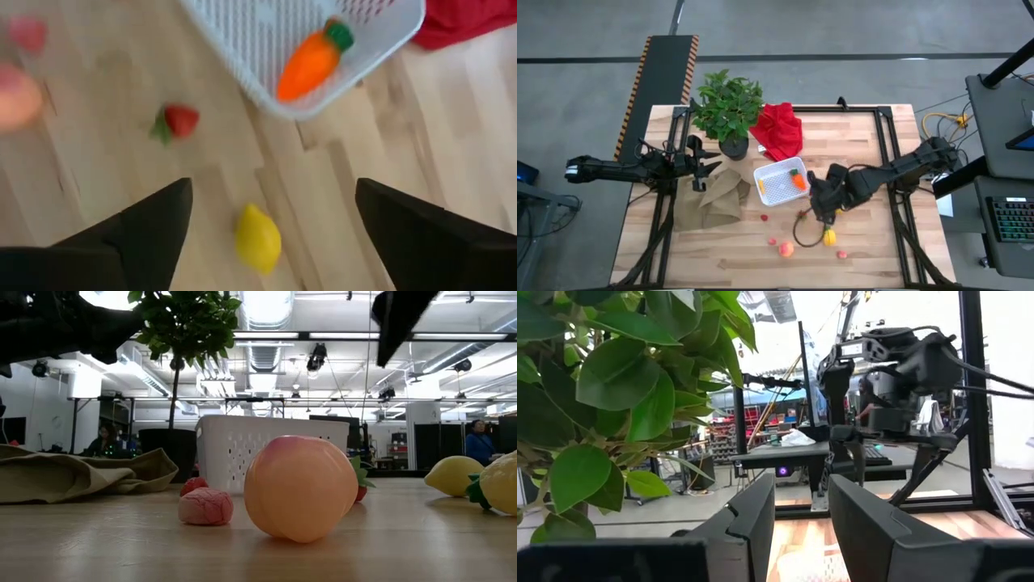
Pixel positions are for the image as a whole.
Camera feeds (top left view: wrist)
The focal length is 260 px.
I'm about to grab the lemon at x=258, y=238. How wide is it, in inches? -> 2.0 in.
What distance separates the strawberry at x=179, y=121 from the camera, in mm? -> 240 mm.
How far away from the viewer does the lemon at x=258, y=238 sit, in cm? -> 23.5 cm.
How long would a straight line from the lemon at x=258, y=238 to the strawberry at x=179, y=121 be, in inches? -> 5.0 in.
